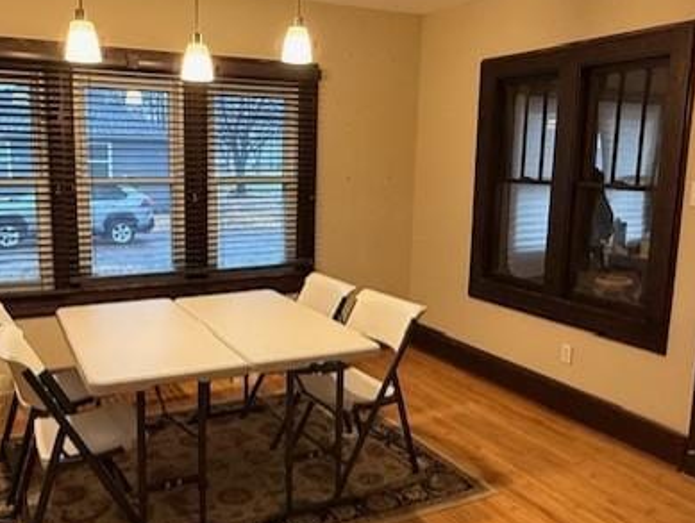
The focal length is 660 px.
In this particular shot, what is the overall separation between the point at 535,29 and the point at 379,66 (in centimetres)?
112

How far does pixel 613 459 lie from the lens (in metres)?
3.27

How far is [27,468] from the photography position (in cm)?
255

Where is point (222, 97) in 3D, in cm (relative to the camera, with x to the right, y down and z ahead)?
(-78, -101, 400)

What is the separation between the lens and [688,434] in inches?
124

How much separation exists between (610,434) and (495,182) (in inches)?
64.2

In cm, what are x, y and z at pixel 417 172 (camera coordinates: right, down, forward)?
(50, -65, 484)

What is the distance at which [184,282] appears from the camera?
4008 millimetres

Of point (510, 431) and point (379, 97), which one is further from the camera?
point (379, 97)

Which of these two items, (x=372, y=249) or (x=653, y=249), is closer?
(x=653, y=249)

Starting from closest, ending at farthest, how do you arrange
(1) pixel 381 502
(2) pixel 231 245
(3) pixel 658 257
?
(1) pixel 381 502, (3) pixel 658 257, (2) pixel 231 245

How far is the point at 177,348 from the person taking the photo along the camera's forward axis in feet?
8.02

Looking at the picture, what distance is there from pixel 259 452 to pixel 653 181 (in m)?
2.33

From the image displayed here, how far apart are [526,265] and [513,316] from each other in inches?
13.0

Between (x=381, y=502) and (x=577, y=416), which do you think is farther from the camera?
(x=577, y=416)

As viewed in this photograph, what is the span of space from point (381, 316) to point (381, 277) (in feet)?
5.86

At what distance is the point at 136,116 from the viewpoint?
3.75m

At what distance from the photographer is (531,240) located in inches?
162

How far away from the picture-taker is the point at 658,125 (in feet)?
10.9

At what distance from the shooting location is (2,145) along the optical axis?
339 cm

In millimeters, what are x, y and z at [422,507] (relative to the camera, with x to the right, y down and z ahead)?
(304, 1018, 2735)

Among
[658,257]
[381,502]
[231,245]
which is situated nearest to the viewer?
[381,502]

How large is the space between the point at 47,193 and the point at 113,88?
71 centimetres
